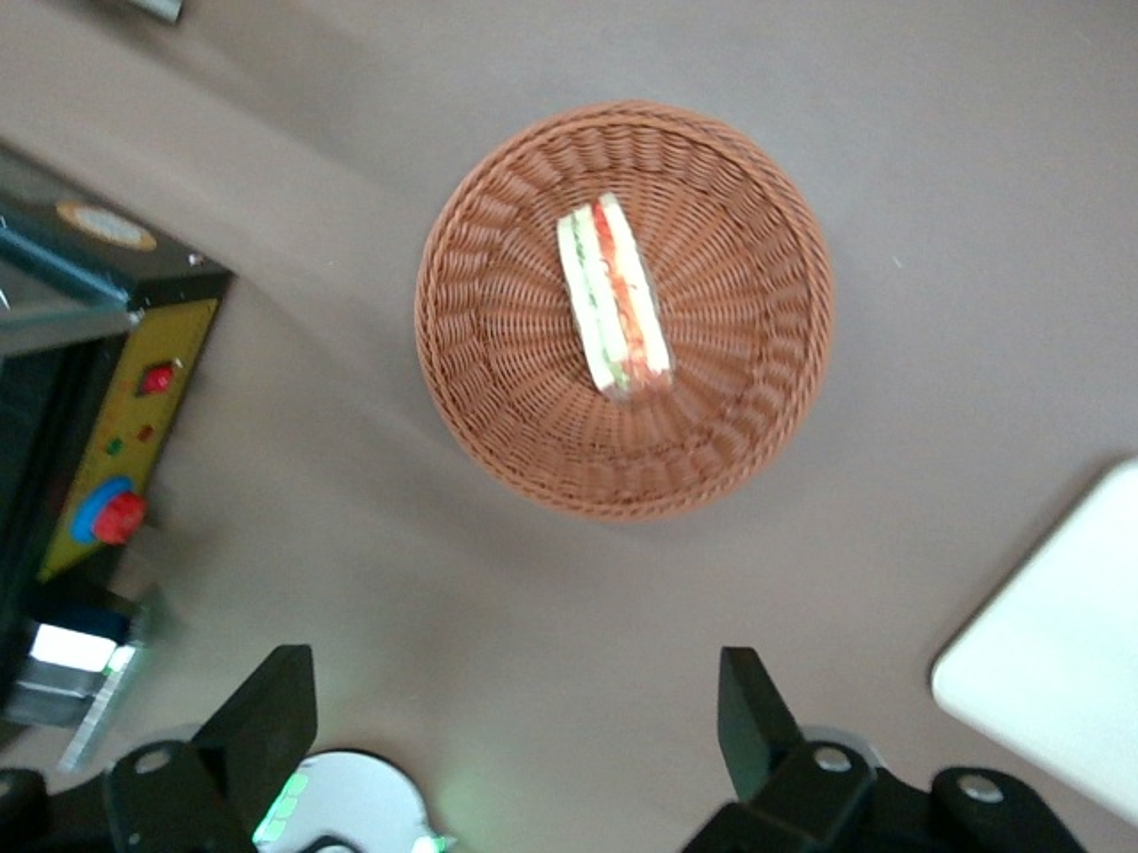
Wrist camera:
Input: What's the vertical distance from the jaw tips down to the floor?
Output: 40.4 cm.
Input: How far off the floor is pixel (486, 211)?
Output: 3.6 cm.
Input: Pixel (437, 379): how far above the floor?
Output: 5.5 cm.
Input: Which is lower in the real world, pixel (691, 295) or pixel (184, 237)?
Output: Pixel (184, 237).
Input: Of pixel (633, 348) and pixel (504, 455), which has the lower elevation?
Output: Pixel (504, 455).
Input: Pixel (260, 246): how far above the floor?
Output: 0.0 cm.
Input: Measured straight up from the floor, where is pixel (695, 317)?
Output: 1.8 cm.
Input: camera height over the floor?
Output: 54.6 cm.
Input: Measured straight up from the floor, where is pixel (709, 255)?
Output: 1.6 cm.
